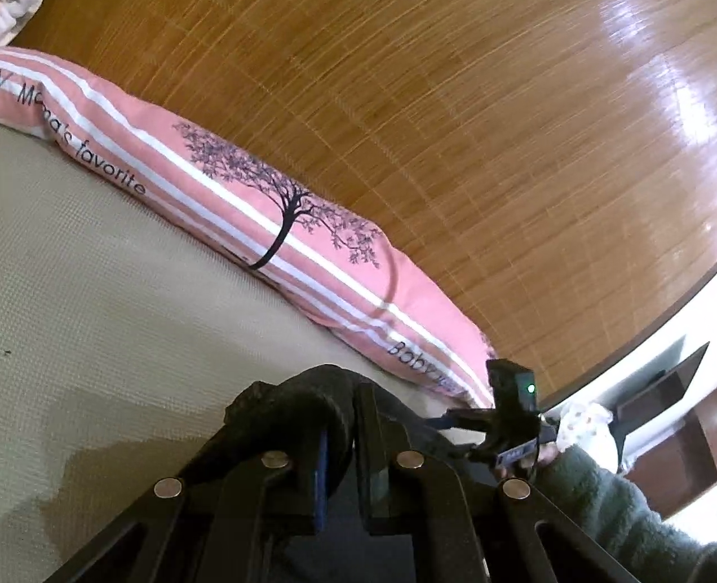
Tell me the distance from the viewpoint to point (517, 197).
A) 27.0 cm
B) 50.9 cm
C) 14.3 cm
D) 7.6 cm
B
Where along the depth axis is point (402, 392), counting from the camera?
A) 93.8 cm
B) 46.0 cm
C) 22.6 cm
B
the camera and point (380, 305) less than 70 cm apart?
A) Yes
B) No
A
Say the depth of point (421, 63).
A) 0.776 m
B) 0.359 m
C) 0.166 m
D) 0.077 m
B
